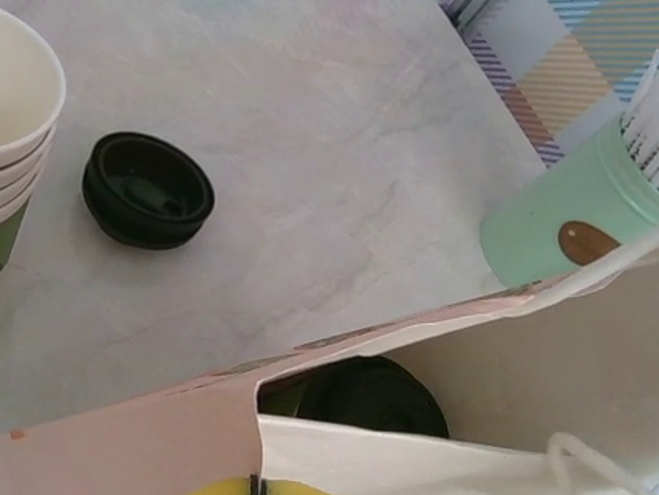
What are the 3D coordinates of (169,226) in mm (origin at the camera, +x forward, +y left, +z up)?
(387, 104, 14)

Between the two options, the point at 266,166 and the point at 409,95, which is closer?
the point at 266,166

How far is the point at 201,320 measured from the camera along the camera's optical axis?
41.3 cm

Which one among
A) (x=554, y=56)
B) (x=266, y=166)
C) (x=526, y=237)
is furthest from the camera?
(x=554, y=56)

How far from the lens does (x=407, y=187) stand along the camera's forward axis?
23.45 inches

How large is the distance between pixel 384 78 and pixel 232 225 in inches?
11.40

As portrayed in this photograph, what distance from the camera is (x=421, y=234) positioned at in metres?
0.572

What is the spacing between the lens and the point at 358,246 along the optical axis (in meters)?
0.525

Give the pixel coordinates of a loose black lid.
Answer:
[149,187]

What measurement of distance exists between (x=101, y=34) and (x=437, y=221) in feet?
1.122

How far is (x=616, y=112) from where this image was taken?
74.9 cm

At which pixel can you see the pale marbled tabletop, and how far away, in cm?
(313,99), 59.1 cm

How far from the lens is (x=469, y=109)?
722 millimetres

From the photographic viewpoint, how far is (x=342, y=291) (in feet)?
1.608

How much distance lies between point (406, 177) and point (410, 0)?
295 mm

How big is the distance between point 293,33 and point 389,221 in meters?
0.225

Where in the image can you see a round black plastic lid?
[370,396]

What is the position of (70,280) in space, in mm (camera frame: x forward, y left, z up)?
(378, 168, -21)

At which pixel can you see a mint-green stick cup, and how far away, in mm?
(565, 214), 535 mm

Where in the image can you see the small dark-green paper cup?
(286,399)

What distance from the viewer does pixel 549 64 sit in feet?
2.615

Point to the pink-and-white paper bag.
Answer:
[110,471]

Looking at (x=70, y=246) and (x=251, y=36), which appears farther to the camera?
(x=251, y=36)
